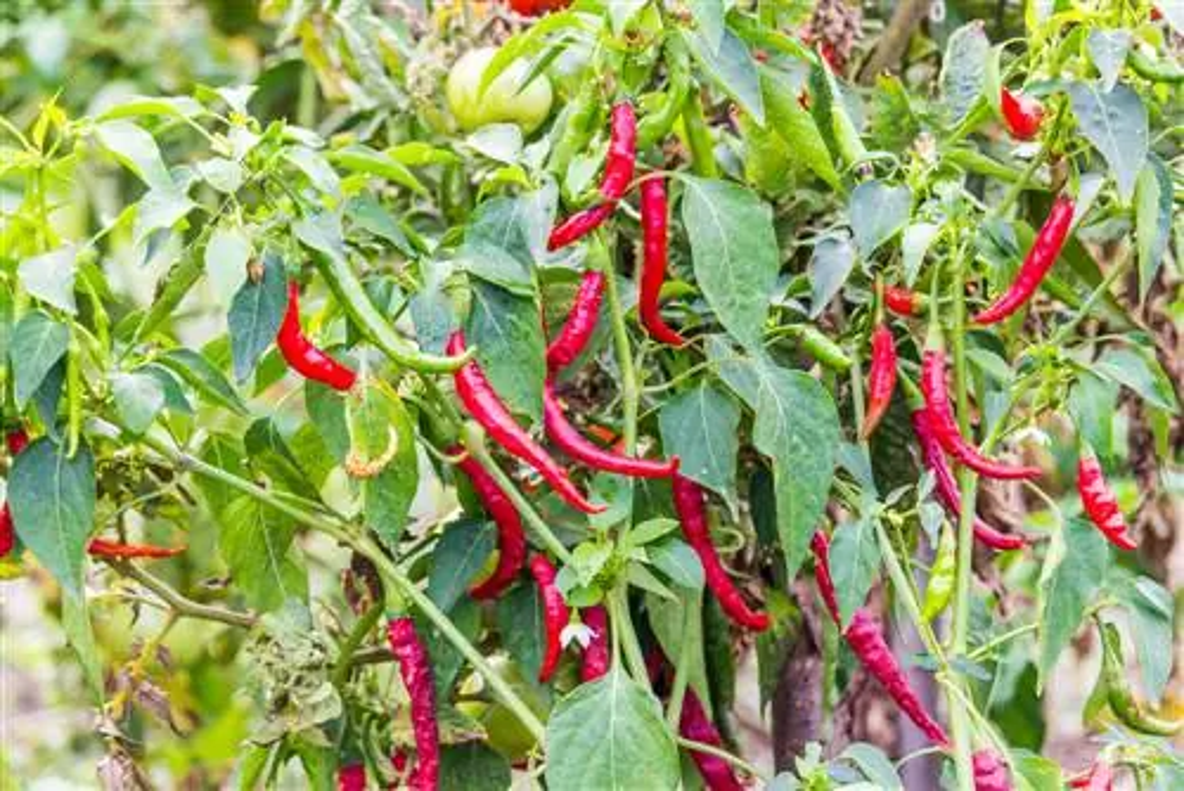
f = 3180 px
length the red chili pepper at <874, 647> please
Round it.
Around 11 centimeters
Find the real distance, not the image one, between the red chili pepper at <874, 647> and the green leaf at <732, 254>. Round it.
Around 22 centimeters
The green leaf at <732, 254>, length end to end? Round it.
Around 7 centimeters
